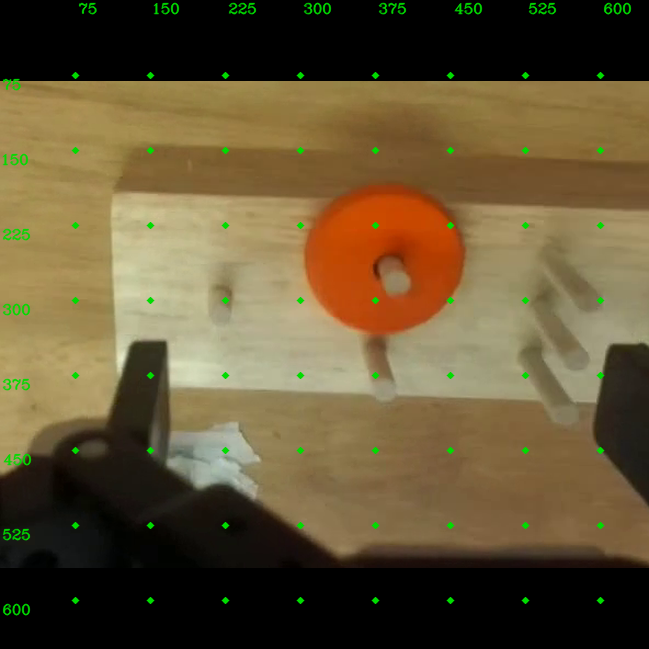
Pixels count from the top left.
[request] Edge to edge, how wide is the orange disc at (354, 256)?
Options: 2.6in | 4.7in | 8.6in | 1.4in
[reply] 1.4in
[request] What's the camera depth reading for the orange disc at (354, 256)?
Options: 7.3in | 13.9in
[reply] 7.3in
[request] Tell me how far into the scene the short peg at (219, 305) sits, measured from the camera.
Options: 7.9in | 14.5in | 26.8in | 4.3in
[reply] 7.9in
